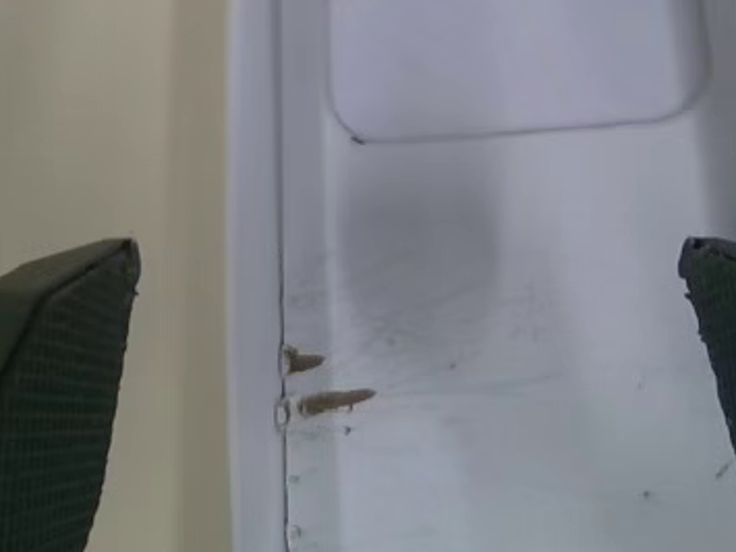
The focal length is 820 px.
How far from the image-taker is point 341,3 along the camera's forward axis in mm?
162

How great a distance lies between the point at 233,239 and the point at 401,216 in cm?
3.2

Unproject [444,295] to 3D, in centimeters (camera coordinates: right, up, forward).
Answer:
(1.4, -0.3, 15.2)

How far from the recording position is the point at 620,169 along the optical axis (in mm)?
152

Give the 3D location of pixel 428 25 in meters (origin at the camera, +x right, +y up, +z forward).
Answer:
(0.012, 0.050, 0.160)

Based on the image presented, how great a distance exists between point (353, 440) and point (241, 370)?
24mm

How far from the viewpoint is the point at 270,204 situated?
0.155 metres

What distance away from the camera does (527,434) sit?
14.6cm

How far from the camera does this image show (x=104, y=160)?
15.8cm

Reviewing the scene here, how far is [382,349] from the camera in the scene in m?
0.152

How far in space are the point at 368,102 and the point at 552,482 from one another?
0.254 ft

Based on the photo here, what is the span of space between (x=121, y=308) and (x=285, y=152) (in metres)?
0.070

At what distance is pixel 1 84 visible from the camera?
161mm

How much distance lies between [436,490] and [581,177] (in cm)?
6.2

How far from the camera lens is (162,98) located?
158 mm

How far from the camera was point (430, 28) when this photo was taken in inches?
6.30

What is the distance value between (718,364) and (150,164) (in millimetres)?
107

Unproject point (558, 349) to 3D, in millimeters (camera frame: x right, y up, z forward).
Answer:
(34, -13, 148)
